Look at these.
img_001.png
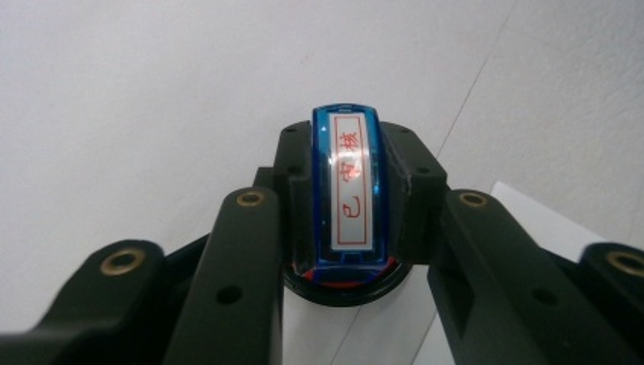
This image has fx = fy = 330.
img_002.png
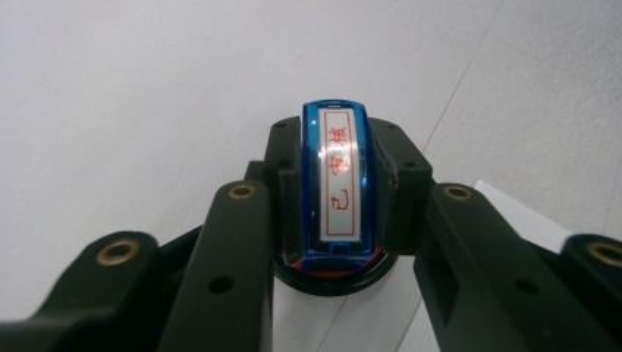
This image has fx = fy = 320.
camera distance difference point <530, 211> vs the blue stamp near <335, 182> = 0.057 metres
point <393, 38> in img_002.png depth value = 0.192 metres
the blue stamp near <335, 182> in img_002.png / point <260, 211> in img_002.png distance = 0.030 metres
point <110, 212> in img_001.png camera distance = 0.150 metres
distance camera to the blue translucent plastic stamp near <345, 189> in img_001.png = 0.096 metres
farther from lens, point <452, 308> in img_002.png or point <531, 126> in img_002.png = point <531, 126> in img_002.png
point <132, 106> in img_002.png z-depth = 0.166 metres
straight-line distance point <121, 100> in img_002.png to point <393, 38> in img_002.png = 0.158 metres
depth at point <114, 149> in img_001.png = 0.161 metres
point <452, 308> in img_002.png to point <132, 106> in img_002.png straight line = 0.171 metres
